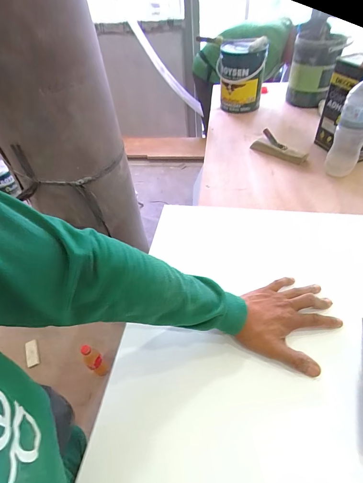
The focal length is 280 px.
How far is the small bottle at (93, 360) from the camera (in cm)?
92.1
